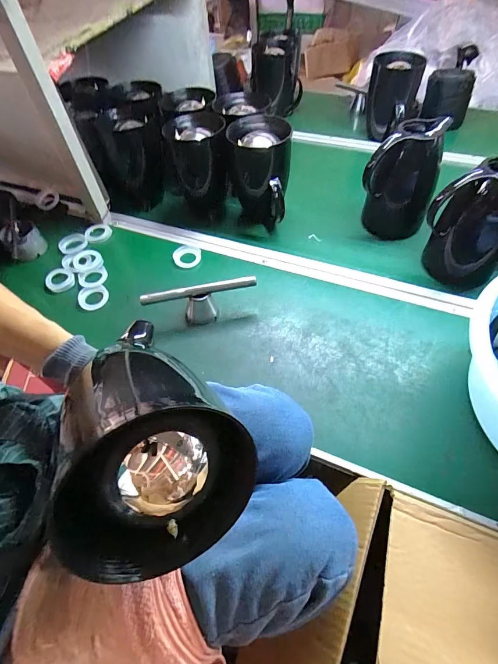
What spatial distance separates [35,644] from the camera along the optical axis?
0.305 meters

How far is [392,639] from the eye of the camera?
32.3 cm

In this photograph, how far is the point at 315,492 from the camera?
0.334 meters

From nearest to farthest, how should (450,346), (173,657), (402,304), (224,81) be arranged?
(173,657)
(450,346)
(402,304)
(224,81)

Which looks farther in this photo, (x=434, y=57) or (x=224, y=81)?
(x=434, y=57)

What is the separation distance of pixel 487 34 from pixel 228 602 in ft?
6.822

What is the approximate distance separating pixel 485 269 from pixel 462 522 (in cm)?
45.7

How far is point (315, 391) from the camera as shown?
53.1 centimetres

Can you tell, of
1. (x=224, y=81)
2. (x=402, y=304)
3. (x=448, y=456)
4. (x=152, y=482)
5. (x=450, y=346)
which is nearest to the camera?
(x=152, y=482)

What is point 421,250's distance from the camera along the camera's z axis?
0.685 m

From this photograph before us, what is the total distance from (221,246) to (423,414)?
0.505m

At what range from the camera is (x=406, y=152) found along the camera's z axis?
641 millimetres

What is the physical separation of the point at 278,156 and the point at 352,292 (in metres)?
0.294

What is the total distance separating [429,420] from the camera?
1.632ft

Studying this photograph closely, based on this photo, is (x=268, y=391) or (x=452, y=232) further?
(x=452, y=232)

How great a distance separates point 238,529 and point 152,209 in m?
0.838

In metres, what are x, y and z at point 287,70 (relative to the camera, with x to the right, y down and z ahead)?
(0.115, -0.777, 1.012)

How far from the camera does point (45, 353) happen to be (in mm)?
363

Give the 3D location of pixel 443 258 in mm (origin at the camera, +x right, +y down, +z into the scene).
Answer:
(375, -142, 658)

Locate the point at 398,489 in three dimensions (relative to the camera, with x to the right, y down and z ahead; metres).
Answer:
(0.190, 0.199, 0.432)

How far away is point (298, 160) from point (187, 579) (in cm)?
96.1

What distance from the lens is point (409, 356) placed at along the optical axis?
22.19 inches

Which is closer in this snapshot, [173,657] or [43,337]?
[173,657]
